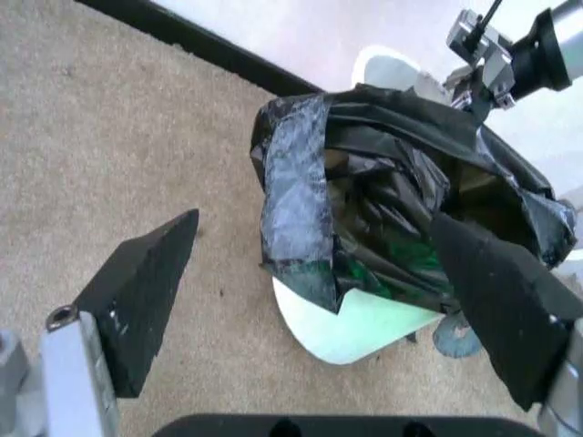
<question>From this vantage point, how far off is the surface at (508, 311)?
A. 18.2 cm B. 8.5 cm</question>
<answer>B</answer>
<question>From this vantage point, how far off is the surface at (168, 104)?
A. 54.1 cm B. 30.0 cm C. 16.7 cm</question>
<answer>A</answer>
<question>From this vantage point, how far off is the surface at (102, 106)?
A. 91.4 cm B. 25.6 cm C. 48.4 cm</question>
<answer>C</answer>
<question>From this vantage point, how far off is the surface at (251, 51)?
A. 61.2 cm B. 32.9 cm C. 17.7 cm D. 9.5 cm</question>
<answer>A</answer>
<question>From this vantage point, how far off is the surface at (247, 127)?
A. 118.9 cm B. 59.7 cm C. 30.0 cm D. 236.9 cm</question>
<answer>B</answer>
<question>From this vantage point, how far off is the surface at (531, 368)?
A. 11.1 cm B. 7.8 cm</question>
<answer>B</answer>
